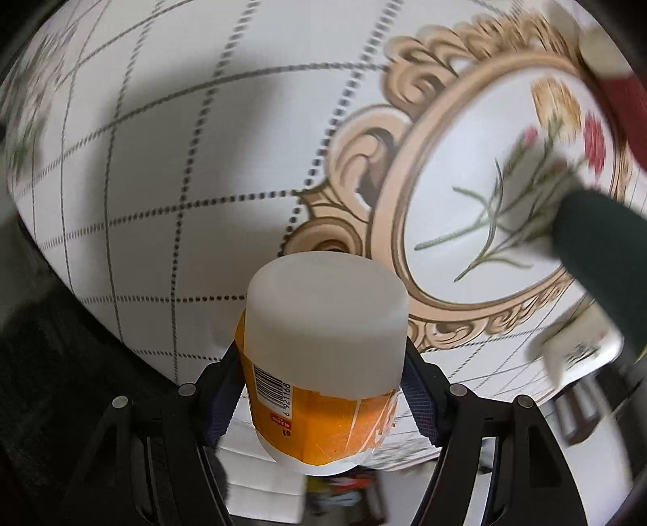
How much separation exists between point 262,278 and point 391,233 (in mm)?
51

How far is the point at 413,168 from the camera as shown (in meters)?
0.078

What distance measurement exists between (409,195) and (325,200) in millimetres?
31

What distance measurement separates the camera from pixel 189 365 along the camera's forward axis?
138mm

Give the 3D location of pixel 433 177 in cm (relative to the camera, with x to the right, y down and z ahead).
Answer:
(4.1, -3.5, 8.0)

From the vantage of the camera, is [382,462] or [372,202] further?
[382,462]

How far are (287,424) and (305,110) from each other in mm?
110

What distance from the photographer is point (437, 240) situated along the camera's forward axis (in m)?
0.093

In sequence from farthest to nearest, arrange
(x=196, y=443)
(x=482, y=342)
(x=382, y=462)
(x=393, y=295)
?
(x=382, y=462), (x=482, y=342), (x=393, y=295), (x=196, y=443)

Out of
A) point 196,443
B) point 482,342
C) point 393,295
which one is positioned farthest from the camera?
point 482,342

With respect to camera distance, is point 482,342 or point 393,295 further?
point 482,342

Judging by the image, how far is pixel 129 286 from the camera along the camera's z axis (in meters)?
0.107

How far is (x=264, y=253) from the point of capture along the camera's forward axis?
9.7 cm

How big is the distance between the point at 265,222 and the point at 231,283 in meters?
0.033

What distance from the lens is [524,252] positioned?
0.308 feet

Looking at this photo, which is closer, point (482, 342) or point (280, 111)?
point (280, 111)

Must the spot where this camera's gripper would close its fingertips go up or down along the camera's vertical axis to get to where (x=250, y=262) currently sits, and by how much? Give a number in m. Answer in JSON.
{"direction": "up", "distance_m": 0.041}

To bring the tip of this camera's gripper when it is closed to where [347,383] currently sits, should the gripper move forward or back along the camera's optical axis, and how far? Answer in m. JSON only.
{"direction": "back", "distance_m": 0.055}

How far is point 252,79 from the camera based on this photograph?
0.205 feet

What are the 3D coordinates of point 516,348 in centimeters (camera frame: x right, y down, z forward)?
(14.0, 5.3, 13.3)

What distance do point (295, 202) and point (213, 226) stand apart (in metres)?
0.034

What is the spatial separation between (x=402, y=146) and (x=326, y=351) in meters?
0.072

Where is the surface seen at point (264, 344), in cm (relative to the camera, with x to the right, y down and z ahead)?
(-1.9, 2.3, 7.8)

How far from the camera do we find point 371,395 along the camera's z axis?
0.078 metres

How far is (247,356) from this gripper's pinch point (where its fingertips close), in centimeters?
5.2

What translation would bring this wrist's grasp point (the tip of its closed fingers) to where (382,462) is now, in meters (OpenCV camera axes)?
(0.080, 0.211, 0.125)

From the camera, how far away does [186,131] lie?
0.232 ft
